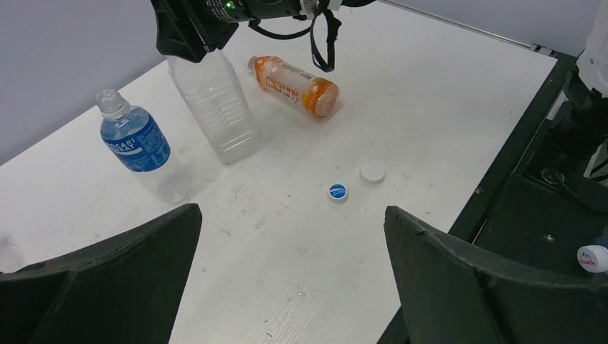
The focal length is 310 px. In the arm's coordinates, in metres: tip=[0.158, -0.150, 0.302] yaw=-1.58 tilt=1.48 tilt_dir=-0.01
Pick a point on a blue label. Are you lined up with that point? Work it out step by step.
Blue label: at (142, 150)
Spot straight below the gripper: (312, 318)
Offset right in the image ≈ -0.210 m
Offset up in the image ≈ 0.175 m
Image right, in the arm's axes = (cos(yaw), sin(yaw)) = (cos(-1.58), sin(-1.58)) = (-0.009, -1.000)
Image up, in the arm's axes = (-sin(yaw), cos(yaw)) = (1.000, -0.009)
Move = offset right × image right + offset up × image up = -0.210 × (-0.009, -1.000) + 0.175 × (1.000, -0.009) = (0.177, 0.208) m
Target = tip + move = (0.158, -0.150) + (0.177, 0.208) = (0.335, 0.058) m
Length of the move = √(0.177² + 0.208²) = 0.273 m
Lined up (within 0.02 m)? 0.273 ≥ 0.02, so no
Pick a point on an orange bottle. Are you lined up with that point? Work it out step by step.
Orange bottle: at (309, 89)
Spot straight below the gripper: (312, 318)
Offset right in the image ≈ 0.001 m
Offset up in the image ≈ 0.362 m
Image right, in the arm's axes = (cos(yaw), sin(yaw)) = (cos(-1.58), sin(-1.58)) = (-0.009, -1.000)
Image up, in the arm's axes = (-sin(yaw), cos(yaw)) = (1.000, -0.009)
Move = offset right × image right + offset up × image up = 0.001 × (-0.009, -1.000) + 0.362 × (1.000, -0.009) = (0.362, -0.004) m
Target = tip + move = (0.158, -0.150) + (0.362, -0.004) = (0.520, -0.154) m
Length of the move = √(0.362² + (-0.004)²) = 0.362 m
Lined up (within 0.02 m)? 0.362 ≥ 0.02, so no
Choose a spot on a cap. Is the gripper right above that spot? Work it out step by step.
Cap: at (591, 254)
Spot straight below the gripper: (312, 318)
Offset right in the image ≈ 0.343 m
Offset up in the image ≈ 0.062 m
Image right, in the arm's axes = (cos(yaw), sin(yaw)) = (cos(-1.58), sin(-1.58)) = (-0.009, -1.000)
Image up, in the arm's axes = (-sin(yaw), cos(yaw)) = (1.000, -0.009)
Move = offset right × image right + offset up × image up = 0.343 × (-0.009, -1.000) + 0.062 × (1.000, -0.009) = (0.059, -0.344) m
Target = tip + move = (0.158, -0.150) + (0.059, -0.344) = (0.217, -0.494) m
Length of the move = √(0.059² + (-0.344)²) = 0.349 m
Lined up (within 0.02 m)? 0.349 ≥ 0.02, so no
